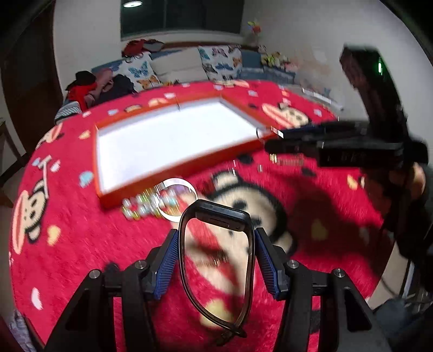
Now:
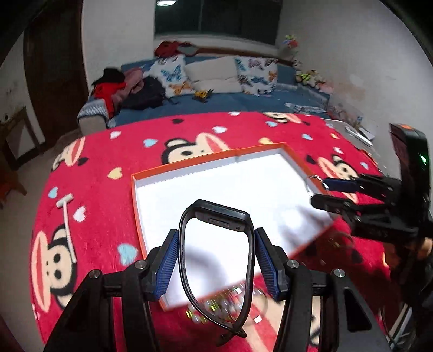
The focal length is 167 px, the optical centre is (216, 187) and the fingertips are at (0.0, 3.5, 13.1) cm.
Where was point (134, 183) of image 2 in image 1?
[96, 131]
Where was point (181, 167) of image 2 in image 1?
[132, 116]
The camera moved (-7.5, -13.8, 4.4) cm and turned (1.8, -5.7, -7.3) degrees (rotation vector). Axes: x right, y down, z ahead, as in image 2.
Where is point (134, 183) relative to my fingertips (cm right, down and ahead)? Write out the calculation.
Match in image 1: (96, 131)
Lens distortion: too large to triangulate
Depth ~ 26.5 cm
Right of the camera ~ -14.3 cm
Down from the camera ~ -0.6 cm
From the fingertips = (right, down, depth) - fingertips = (-14.3, -0.6, 26.5) - (0.0, 3.5, 13.1) = (-14.3, -4.1, 13.4) cm
Is that point where the fingertips would close? no
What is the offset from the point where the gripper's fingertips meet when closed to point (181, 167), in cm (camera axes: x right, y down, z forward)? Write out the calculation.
Match in image 1: (132, 116)
Lens distortion: too large to triangulate
Depth ~ 31.0 cm
Right of the camera ~ -6.7 cm
Down from the camera ~ -3.9 cm
From the fingertips = (right, down, depth) - fingertips = (-6.7, -3.9, 31.0) - (0.0, 3.5, 13.1) = (-6.7, -7.4, 17.9) cm
Is that point where the fingertips would close? no
